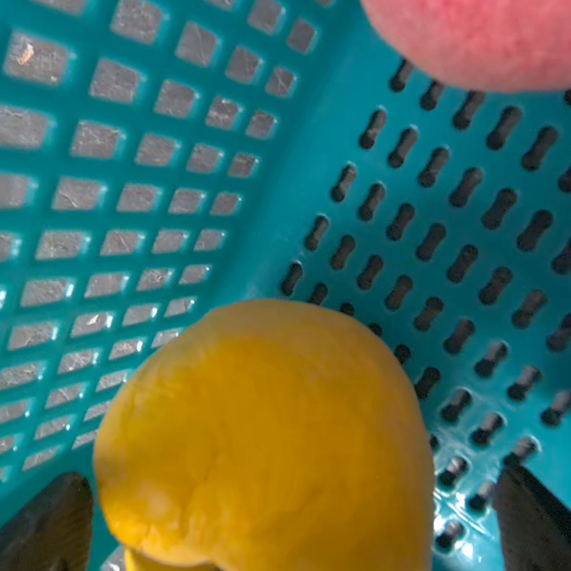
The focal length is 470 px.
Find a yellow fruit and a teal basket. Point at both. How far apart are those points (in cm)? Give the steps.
Yellow fruit: at (264, 470), depth ≈ 7.8 cm
Teal basket: at (30, 108), depth ≈ 7.1 cm
Gap across the image ≈ 6.5 cm
Depth gap = 7.8 - 7.1 = 0.7 cm
Total distance = sqrt(gap across the image^2 + depth gap^2) = sqrt(6.5^2 + 0.7^2) = 6.5 cm
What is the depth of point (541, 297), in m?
0.11
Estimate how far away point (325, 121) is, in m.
0.12
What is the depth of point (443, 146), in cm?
11.6
